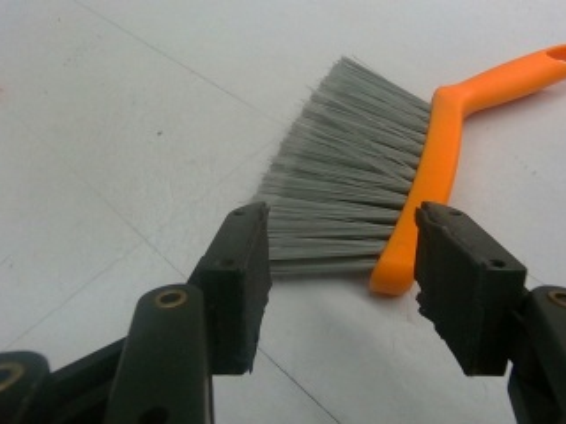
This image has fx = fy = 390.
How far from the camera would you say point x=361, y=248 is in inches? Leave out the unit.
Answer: 5.8
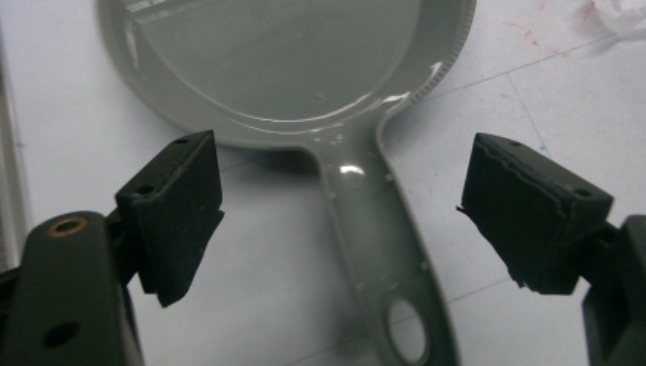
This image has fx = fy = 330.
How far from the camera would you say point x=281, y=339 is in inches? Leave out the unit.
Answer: 5.7
